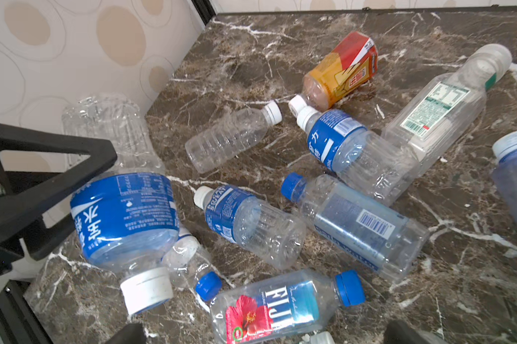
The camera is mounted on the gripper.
Under the rule 'ignore the Fiji bottle @ x=271, y=307 unless it is the farther of it and the blue-labelled bottle @ x=125, y=211 from the lens', is the Fiji bottle @ x=271, y=307 ignored? no
Of the two sideways gaps around the blue-labelled bottle @ x=125, y=211, is the gap to the left border the larger one? no
Suppose the wrist-camera picture is spun 180 degrees. Of the blue-labelled bottle @ x=125, y=211 or the Fiji bottle @ x=271, y=307, which ends up closer to the image's top? the Fiji bottle
If the two were slid sideways, each keeping its distance from the camera, until they overlapped in the picture, which of the blue-labelled bottle @ x=125, y=211 or the Fiji bottle @ x=271, y=307 would be partly hidden? the Fiji bottle
If rows were numbered upward starting from the bottom edge, which of the Fiji bottle @ x=271, y=307 or the blue-labelled bottle @ x=125, y=211 would be in a lower-numbered row? the Fiji bottle
To swap the places of the Fiji bottle @ x=271, y=307 and the blue-labelled bottle @ x=125, y=211, which way in the image must the blue-labelled bottle @ x=125, y=211 move, left or right? right
